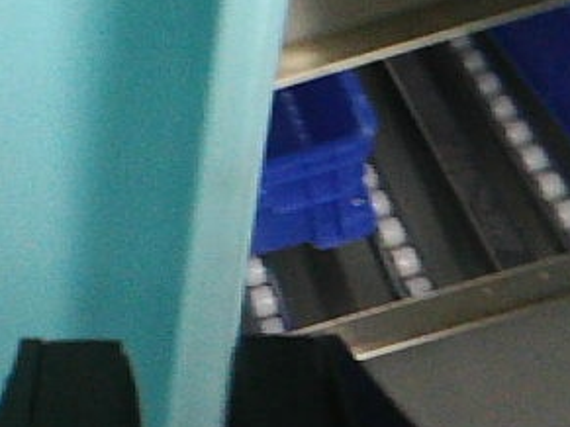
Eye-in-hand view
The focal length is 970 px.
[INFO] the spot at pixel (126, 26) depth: 0.159 m
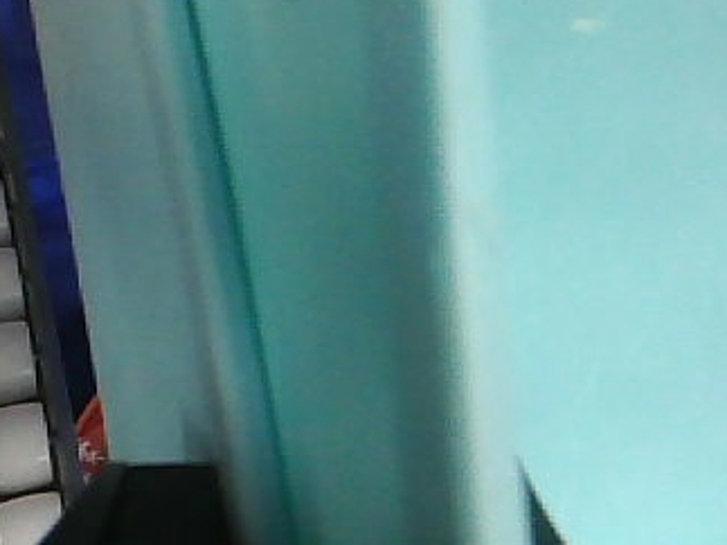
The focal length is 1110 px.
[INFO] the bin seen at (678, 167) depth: 0.197 m
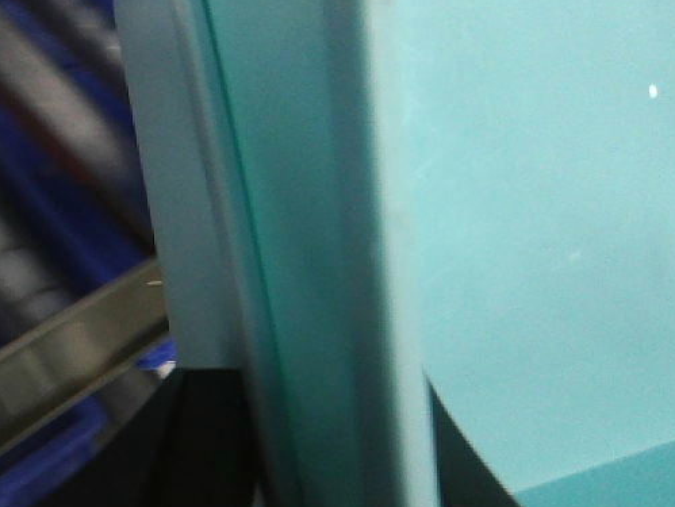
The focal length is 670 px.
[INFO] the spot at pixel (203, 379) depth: 0.095 m
